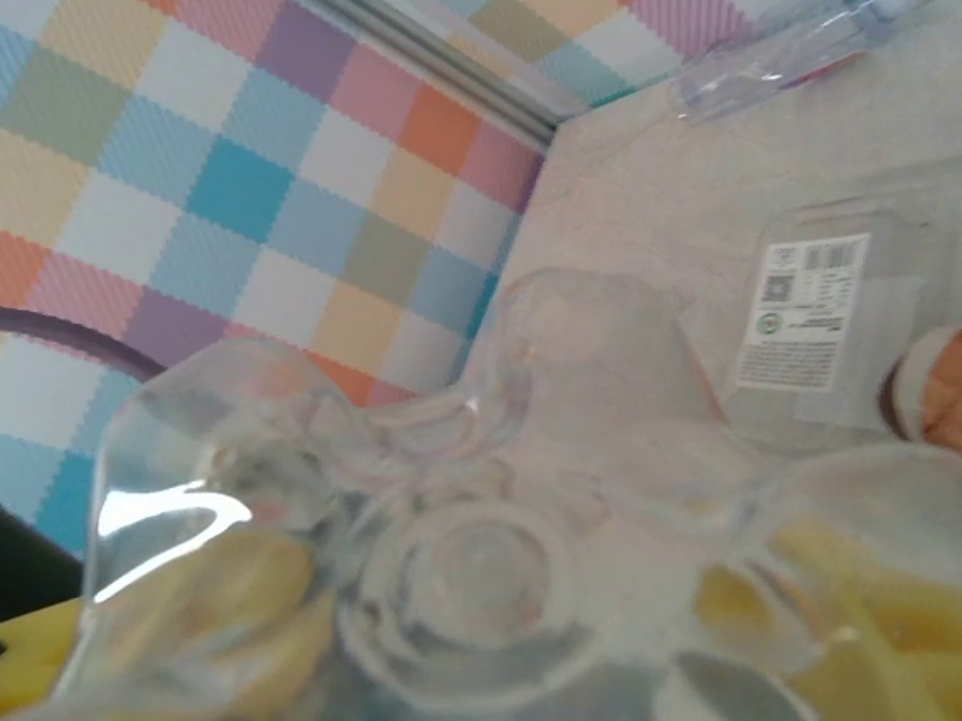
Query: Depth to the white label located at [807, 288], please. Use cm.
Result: The white label located at [807, 288] sits about 35.0 cm away.
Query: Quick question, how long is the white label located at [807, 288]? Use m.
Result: Roughly 0.082 m at its longest.
